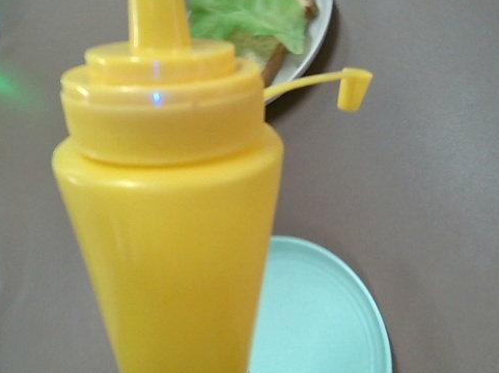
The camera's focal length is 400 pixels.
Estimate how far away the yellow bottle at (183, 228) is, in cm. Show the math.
Actual size: about 4.6 cm
Endpoints: (69, 215), (269, 239)
Size in pixels = sqrt((269 - 69)^2 + (239 - 215)^2) = 201 px
Distance = focal length * actual size / size in pixels = 400 * 4.6 / 201 = 9.2 cm
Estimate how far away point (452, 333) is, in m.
0.281
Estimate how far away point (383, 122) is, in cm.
34.5
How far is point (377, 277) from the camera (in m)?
0.317
